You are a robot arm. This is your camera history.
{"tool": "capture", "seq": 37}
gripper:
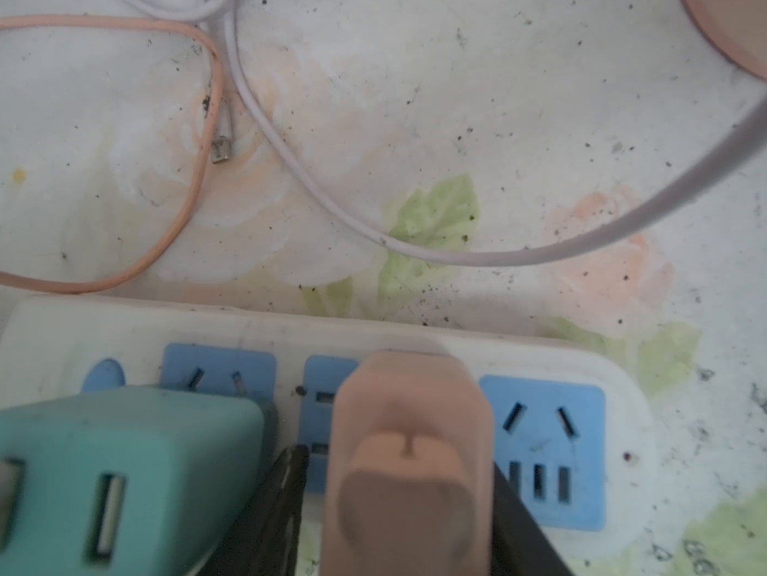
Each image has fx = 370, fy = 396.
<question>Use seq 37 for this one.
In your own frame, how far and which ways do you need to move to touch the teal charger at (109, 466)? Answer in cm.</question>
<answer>left 4.4 cm, then up 3.2 cm, then back 2.1 cm</answer>
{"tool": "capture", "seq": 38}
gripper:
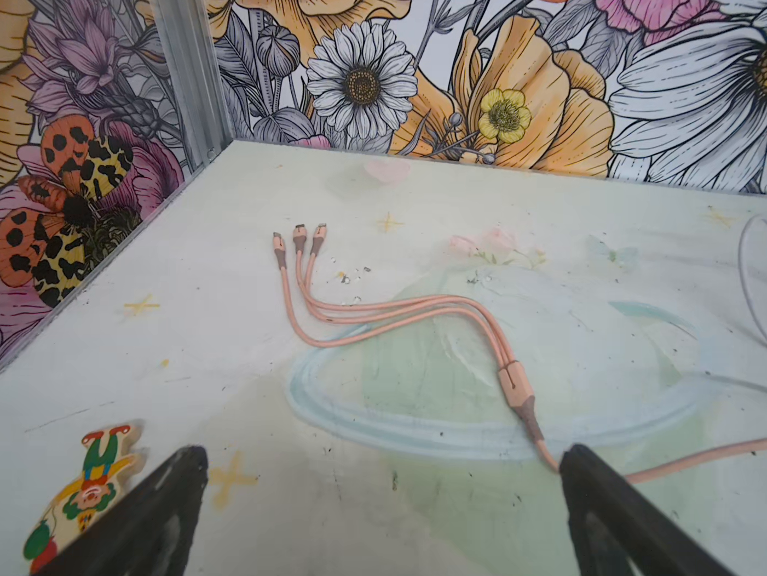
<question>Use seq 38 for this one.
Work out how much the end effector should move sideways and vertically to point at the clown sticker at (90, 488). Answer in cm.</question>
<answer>left 12.8 cm, then down 7.0 cm</answer>
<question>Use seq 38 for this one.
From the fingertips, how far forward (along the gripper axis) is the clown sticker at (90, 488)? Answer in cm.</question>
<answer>4.4 cm</answer>
